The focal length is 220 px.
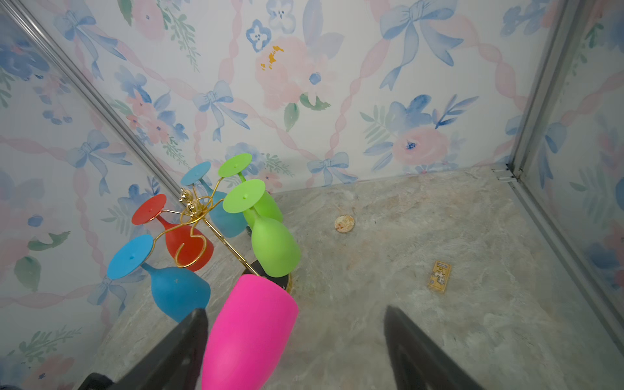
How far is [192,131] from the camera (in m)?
0.773

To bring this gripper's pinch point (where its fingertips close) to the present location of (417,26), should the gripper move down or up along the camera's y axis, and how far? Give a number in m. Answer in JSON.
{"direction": "up", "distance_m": 0.387}

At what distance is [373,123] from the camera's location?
62.1 centimetres

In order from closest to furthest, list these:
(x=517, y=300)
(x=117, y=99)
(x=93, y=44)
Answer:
1. (x=517, y=300)
2. (x=93, y=44)
3. (x=117, y=99)

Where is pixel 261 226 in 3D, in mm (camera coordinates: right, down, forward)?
(-59, 52, 385)

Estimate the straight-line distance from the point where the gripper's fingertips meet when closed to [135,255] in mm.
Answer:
363

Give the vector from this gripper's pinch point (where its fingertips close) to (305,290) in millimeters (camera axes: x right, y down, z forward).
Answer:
(26, 170, 447)

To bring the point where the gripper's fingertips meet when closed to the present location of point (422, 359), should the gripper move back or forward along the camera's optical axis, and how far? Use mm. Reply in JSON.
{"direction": "back", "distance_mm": 28}

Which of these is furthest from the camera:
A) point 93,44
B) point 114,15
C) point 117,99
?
point 117,99

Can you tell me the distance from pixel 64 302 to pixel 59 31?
0.729 metres

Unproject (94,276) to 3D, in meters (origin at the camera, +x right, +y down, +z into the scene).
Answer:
(-0.634, 0.243, 0.692)

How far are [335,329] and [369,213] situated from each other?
304 millimetres

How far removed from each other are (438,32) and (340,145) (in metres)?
0.329

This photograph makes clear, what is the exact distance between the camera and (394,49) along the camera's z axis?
1.638 feet

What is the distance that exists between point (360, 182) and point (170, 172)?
0.773m

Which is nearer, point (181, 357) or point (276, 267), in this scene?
point (181, 357)

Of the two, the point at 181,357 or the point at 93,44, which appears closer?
the point at 181,357

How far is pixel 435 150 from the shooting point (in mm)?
634

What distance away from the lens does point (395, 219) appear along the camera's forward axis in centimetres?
58.6

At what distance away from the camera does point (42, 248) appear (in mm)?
588

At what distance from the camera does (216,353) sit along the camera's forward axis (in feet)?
0.647

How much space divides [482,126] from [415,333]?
698 mm

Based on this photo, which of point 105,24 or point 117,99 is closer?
point 105,24

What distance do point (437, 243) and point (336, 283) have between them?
0.251 m

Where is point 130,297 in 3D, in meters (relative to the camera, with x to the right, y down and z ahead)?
(-0.589, 0.345, 0.785)

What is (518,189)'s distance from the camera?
0.545 m

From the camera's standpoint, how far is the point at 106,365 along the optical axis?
587 mm
